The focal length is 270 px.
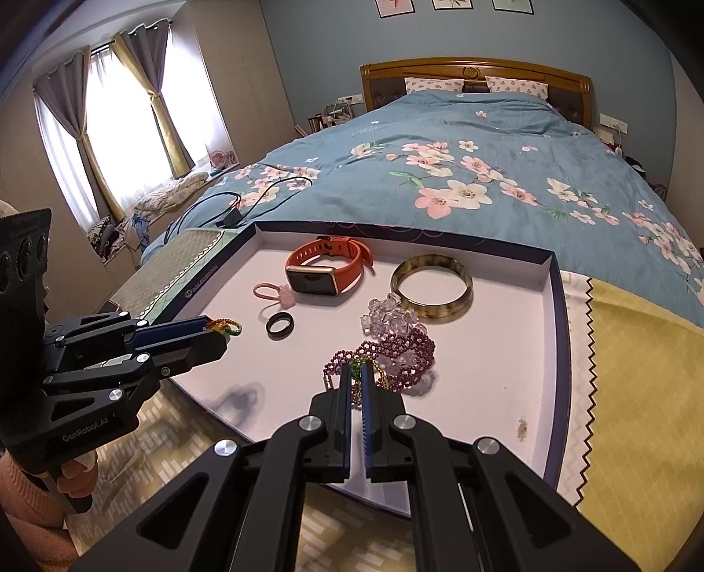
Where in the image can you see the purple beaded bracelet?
[396, 352]

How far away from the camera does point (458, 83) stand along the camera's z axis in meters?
1.294

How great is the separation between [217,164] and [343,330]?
8.565 ft

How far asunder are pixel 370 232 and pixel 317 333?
0.326ft

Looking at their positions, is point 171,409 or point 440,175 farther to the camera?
point 440,175

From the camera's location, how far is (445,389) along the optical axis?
14.5 centimetres

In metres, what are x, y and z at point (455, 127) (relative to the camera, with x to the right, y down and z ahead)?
(0.378, -0.658, 0.792)

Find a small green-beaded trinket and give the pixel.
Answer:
(354, 366)

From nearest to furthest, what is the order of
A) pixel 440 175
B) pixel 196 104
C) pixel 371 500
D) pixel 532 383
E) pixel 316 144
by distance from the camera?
pixel 371 500 → pixel 532 383 → pixel 440 175 → pixel 316 144 → pixel 196 104

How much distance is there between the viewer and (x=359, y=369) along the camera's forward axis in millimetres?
121

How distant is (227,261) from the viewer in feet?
0.862

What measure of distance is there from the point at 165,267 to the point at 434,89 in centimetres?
193.7

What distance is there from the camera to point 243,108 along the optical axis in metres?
1.835

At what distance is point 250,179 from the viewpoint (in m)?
0.881

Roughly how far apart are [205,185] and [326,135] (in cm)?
138.8

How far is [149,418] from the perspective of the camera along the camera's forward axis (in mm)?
162

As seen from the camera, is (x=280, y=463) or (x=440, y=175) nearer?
(x=280, y=463)

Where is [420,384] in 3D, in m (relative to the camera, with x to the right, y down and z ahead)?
(0.039, 0.047, 0.151)

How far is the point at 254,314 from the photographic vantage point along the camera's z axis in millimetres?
221
